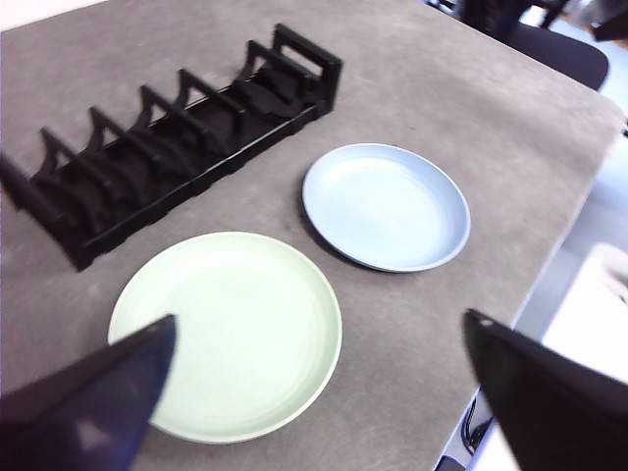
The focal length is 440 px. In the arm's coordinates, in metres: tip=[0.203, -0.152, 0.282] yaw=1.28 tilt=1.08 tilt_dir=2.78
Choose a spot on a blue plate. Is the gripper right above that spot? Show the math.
Blue plate: at (385, 203)
Where the gripper would land: below the image
Offset right in the image: about 0.111 m
Offset up in the image: about 0.327 m
Image right, in the arm's axes = (cos(yaw), sin(yaw)) = (cos(1.28), sin(1.28)) = (0.287, 0.958)
Image up, in the arm's axes = (-sin(yaw), cos(yaw)) = (-0.958, 0.287)
Move = offset right * image right + offset up * image up = 0.111 * (0.287, 0.958) + 0.327 * (-0.958, 0.287) = (-0.281, 0.200) m
Target = tip + move = (0.203, -0.152) + (-0.281, 0.200) = (-0.078, 0.048) m
Distance to move = sqrt((-0.281)^2 + 0.200^2) = 0.345 m
Lined up (within 0.02 m)? 0.345 >= 0.02, so no
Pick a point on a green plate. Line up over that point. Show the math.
Green plate: at (229, 332)
Where the gripper would land: below the image
Offset right in the image: about -0.055 m
Offset up in the image: about 0.137 m
Image right, in the arm's axes = (cos(yaw), sin(yaw)) = (cos(1.28), sin(1.28)) = (0.287, 0.958)
Image up, in the arm's axes = (-sin(yaw), cos(yaw)) = (-0.958, 0.287)
Move = offset right * image right + offset up * image up = -0.055 * (0.287, 0.958) + 0.137 * (-0.958, 0.287) = (-0.147, -0.013) m
Target = tip + move = (0.203, -0.152) + (-0.147, -0.013) = (0.056, -0.165) m
Distance to move = sqrt((-0.147)^2 + (-0.013)^2) = 0.148 m
Lined up before the move (within 0.02 m)? 0.148 >= 0.02, so no
